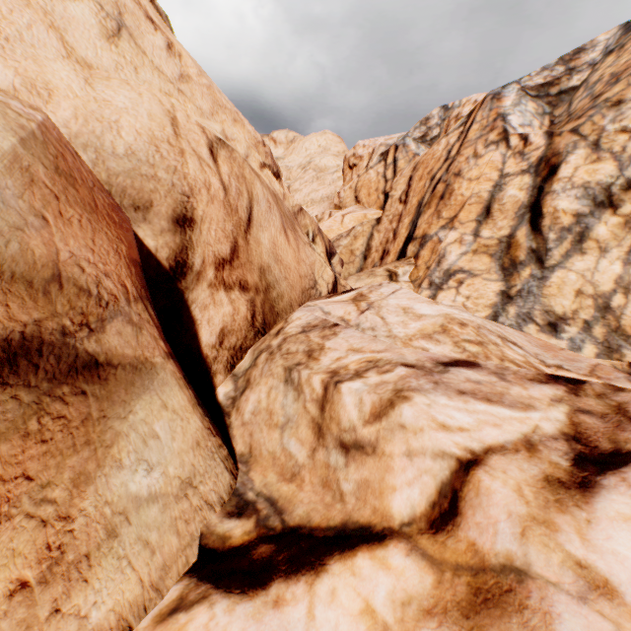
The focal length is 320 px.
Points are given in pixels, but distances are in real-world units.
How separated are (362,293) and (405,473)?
496cm

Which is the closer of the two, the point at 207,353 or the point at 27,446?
the point at 27,446

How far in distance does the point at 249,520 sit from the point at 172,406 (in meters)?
1.48

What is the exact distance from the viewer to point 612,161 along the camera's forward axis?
959 cm

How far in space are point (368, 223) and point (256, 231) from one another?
18.1 m

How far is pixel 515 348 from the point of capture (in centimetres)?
520

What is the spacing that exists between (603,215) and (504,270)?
9.98 feet

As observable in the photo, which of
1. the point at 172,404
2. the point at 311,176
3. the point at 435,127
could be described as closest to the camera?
the point at 172,404

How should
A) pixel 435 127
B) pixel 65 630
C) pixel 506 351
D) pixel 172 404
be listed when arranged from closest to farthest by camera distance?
pixel 65 630 < pixel 172 404 < pixel 506 351 < pixel 435 127

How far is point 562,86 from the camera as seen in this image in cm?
1352

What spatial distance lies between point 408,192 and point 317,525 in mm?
20823

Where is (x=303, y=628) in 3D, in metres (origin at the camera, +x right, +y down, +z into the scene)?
(-0.09, 2.16, 2.18)

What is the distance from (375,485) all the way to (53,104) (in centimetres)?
622

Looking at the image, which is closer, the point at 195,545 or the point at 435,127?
the point at 195,545

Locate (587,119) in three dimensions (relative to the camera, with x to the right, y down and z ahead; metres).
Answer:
(8.89, -6.40, 10.32)

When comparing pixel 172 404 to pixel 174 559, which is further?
pixel 172 404

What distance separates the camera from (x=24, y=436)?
250 cm

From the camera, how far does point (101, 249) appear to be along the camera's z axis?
317cm

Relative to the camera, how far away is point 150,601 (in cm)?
265

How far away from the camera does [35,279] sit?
8.90 feet

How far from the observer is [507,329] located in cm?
569

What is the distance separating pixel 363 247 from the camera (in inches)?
916

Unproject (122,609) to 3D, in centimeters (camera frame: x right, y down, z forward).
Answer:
(-154, 235, 252)
